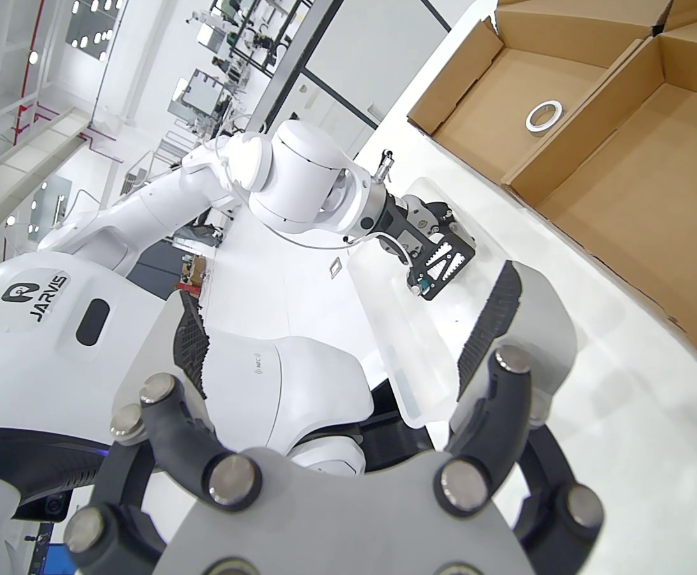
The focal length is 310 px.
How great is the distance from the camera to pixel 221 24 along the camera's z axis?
268.7 cm

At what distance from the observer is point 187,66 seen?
4.980 metres

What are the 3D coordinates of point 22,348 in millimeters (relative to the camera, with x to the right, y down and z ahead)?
(-329, 62, 292)

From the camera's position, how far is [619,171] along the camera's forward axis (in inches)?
12.82

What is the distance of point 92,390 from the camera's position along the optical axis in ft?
1.065

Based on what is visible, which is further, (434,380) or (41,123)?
(41,123)

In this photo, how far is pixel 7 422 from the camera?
0.271 m

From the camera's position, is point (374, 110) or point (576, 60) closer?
point (576, 60)

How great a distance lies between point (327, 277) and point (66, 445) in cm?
182.3

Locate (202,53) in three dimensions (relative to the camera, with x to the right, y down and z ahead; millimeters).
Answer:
(-2541, -3988, 4897)

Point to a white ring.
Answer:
(546, 116)

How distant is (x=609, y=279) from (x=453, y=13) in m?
2.542

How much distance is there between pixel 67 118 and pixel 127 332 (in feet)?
24.438

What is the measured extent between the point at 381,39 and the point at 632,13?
0.753 m

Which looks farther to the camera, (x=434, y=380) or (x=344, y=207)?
(x=434, y=380)

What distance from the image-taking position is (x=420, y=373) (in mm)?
470

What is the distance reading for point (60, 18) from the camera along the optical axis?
414.1 centimetres

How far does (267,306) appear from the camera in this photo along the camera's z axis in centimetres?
289.3
